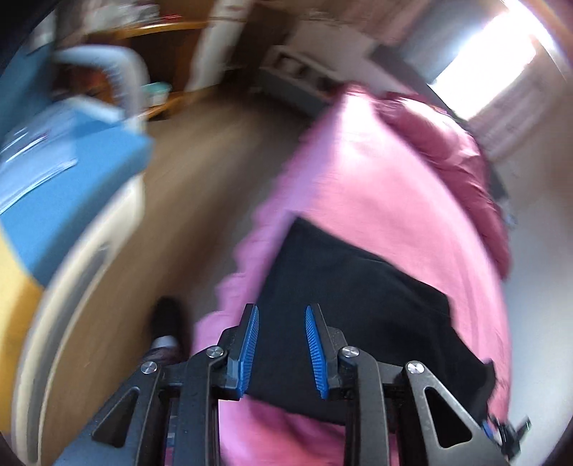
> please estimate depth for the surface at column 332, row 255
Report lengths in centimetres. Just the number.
27.0
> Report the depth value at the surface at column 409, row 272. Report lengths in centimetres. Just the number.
34.9
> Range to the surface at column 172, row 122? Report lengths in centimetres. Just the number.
88.3
